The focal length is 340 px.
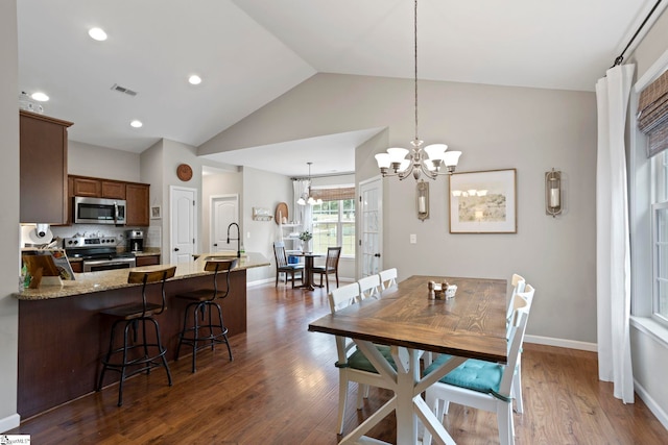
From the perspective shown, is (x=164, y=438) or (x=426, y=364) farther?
(x=426, y=364)

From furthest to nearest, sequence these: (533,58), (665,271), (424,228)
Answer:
1. (424,228)
2. (533,58)
3. (665,271)

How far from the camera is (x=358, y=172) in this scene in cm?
542

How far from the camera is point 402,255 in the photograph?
4262mm

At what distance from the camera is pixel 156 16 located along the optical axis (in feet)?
11.2

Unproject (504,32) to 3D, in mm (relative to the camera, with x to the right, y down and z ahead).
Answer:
(1377, -1533, 2730)

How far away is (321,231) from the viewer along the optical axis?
8523 millimetres

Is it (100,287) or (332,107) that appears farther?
(332,107)

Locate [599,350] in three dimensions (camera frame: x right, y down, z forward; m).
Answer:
(2.21, 1.07, 2.82)

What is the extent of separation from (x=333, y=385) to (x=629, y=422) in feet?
6.57

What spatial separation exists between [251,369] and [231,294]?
3.76ft

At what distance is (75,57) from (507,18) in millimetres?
4266

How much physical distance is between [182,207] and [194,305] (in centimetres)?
290

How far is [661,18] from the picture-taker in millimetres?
2133

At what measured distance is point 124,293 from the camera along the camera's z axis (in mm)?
2908

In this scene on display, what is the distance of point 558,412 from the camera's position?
231 centimetres

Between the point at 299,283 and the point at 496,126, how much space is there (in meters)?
5.12

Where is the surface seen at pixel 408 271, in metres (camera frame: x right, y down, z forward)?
(0.93, 0.61, 4.23)

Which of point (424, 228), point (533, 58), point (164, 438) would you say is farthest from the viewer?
point (424, 228)

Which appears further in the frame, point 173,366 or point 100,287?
point 173,366

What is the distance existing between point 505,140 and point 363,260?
2585mm

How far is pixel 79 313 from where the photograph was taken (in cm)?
260

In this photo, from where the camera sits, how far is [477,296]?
8.15 feet
